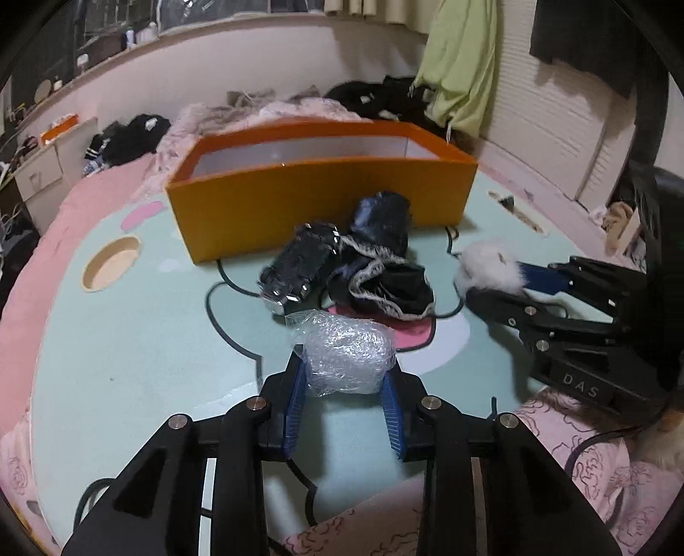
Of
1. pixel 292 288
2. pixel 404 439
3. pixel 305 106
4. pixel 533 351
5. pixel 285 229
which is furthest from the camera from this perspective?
pixel 305 106

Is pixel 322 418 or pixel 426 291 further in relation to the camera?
pixel 426 291

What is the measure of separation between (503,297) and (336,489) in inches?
5.03

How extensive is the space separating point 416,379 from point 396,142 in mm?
267

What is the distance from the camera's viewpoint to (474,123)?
2.609 feet

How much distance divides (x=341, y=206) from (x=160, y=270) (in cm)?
14.7

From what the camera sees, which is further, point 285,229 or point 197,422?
point 285,229

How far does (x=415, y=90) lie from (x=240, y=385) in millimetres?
1240

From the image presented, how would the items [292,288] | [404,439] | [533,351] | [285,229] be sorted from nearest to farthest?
[404,439]
[533,351]
[292,288]
[285,229]

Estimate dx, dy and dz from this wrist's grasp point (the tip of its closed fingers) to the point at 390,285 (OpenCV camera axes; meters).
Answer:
(0.026, -0.036, 0.007)

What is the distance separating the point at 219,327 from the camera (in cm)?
14.1

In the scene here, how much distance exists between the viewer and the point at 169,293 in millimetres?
155

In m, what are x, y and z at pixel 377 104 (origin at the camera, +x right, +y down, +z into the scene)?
(0.169, -0.855, 1.019)

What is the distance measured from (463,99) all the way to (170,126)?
122.5 centimetres

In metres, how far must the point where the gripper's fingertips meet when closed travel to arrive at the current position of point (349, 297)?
0.031

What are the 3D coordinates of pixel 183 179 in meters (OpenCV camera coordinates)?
(-0.116, -0.080, 0.158)

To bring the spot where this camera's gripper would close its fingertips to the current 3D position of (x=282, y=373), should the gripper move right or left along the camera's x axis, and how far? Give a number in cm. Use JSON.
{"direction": "left", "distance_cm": 2.2}

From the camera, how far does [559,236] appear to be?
241mm

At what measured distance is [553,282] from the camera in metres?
0.133

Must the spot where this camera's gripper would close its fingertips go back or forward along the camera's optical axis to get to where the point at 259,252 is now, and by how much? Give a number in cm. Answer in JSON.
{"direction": "forward", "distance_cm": 5.5}

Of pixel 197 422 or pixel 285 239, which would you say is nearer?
pixel 197 422

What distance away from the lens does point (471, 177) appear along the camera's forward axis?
186mm

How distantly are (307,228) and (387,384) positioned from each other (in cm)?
10.6

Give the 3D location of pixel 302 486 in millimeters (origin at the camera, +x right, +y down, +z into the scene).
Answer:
(-17, 84, 88)

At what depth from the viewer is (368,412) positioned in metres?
0.114

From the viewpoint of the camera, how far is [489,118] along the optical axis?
814mm

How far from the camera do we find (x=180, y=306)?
0.149m
